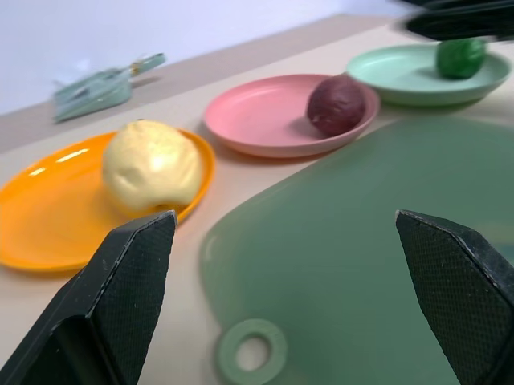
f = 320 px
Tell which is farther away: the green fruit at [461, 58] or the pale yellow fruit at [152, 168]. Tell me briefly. The green fruit is the more distant one.
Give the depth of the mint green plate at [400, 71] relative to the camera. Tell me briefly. Maybe 45.0cm.
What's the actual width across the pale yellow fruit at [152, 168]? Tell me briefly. roughly 7.3cm
